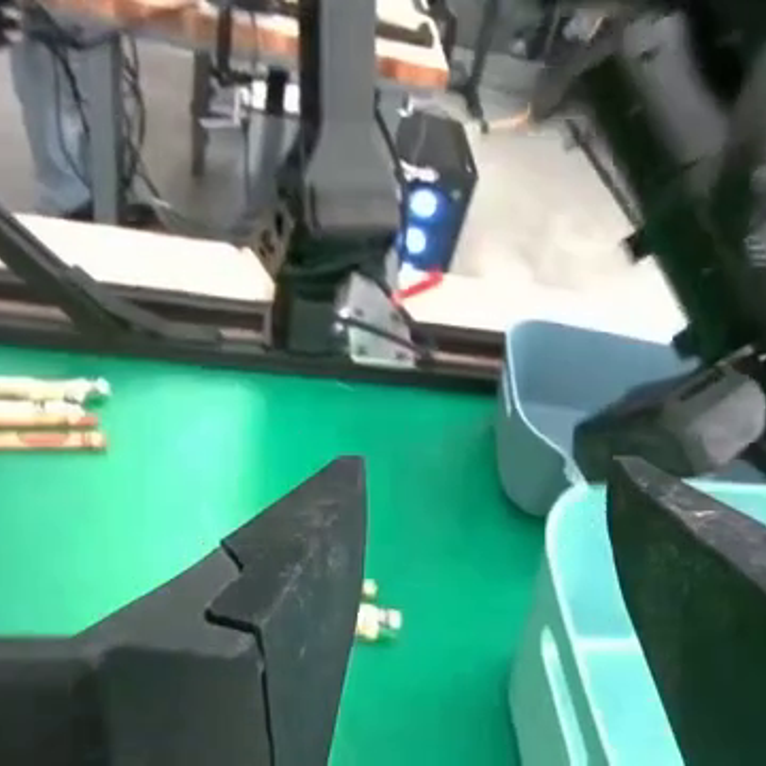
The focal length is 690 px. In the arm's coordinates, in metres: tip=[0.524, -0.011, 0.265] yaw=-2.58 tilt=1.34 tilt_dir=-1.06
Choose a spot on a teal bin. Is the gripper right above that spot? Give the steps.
Teal bin: at (586, 711)
Where the gripper would land: below the picture
Gap right in the picture ≈ 0.075 m
Gap up in the picture ≈ 0.057 m
Picture right, in the arm's axes = (cos(yaw), sin(yaw)) = (cos(-2.58), sin(-2.58)) = (-0.846, -0.533)
Picture up, in the arm's axes = (-sin(yaw), cos(yaw)) = (0.533, -0.846)
Move = gap right × picture right + gap up × picture up = 0.075 × (-0.846, -0.533) + 0.057 × (0.533, -0.846) = (-0.033, -0.088) m
Target = tip + move = (0.524, -0.011) + (-0.033, -0.088) = (0.491, -0.099) m
Length of the move = √((-0.033)² + (-0.088)²) = 0.094 m
Lined up (within 0.02 m)? 0.094 ≥ 0.02, so no
